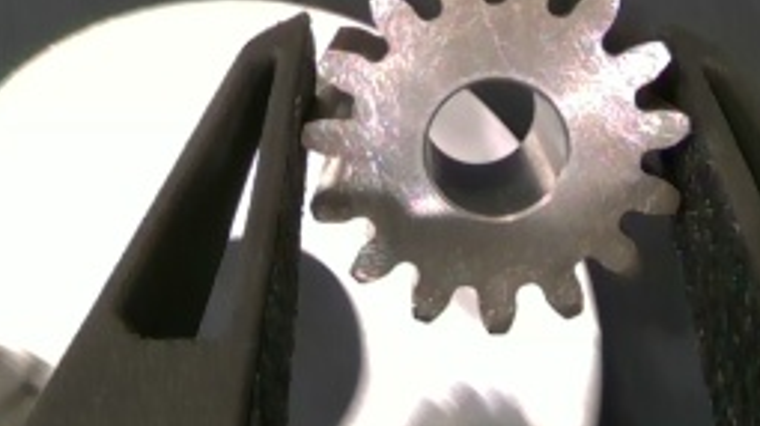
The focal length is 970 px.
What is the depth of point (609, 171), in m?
0.106
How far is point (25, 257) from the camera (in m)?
0.190
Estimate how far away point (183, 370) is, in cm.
7.4
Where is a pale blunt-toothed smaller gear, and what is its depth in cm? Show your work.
Pixel: (496, 221)
Edge pixels: (314, 151), (681, 138)
Size in the image = sqrt((681 - 314)**2 + (151 - 138)**2) = 367 px
Physical size ~ 4.0 cm
Depth = focal length * physical size / size in the image = 970 * 4.0 / 367 = 10.6 cm
